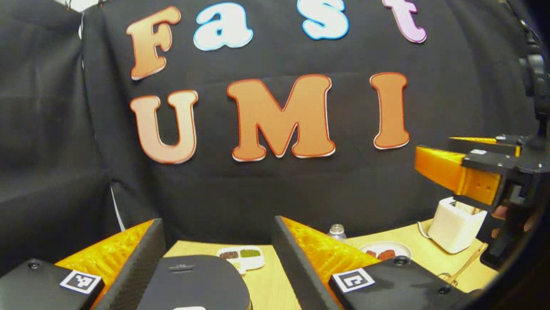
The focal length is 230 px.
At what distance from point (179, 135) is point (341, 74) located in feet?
2.144

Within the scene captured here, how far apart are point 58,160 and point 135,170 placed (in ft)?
1.303

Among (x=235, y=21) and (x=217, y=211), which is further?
(x=217, y=211)

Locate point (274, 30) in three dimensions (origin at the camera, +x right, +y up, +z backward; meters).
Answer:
(0.023, 0.491, -0.702)

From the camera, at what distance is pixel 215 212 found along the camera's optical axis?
0.884 m

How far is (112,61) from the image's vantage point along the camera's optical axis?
0.835 meters

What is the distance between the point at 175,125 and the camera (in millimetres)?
827

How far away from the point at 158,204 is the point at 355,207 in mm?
841

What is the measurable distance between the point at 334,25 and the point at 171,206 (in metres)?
1.059

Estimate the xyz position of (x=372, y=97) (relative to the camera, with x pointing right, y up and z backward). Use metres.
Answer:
(0.331, 0.197, -0.690)

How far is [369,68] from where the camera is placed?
0.672 m

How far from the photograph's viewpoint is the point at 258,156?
0.793 m

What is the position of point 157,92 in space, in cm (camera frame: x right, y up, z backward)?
(-47.9, 28.8, -82.4)

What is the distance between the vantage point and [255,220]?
2.798ft

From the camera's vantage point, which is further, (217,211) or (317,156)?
(217,211)

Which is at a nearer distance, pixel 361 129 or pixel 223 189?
pixel 361 129

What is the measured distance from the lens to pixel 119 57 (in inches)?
31.51

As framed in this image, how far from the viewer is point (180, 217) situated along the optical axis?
3.051ft

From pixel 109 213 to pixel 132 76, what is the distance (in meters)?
0.785

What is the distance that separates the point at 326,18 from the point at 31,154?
1204mm

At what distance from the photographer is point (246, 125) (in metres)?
0.780
